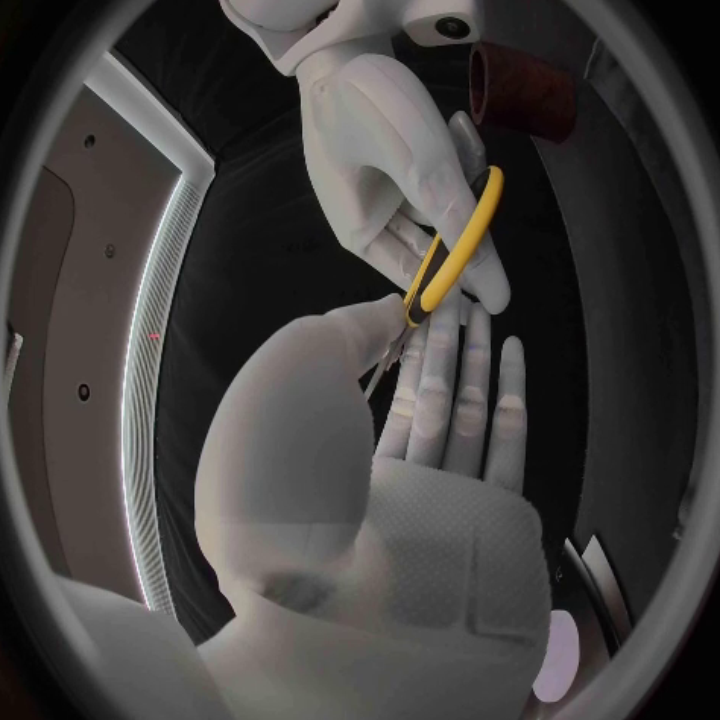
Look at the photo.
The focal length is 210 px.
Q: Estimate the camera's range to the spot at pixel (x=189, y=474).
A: 682 millimetres
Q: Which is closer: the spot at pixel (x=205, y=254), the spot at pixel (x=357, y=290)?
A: The spot at pixel (x=357, y=290)
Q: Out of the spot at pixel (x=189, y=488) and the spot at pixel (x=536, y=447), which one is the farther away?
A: The spot at pixel (x=189, y=488)
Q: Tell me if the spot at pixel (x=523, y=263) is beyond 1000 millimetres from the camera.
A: No
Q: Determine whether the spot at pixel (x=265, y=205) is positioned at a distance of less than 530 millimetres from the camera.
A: No
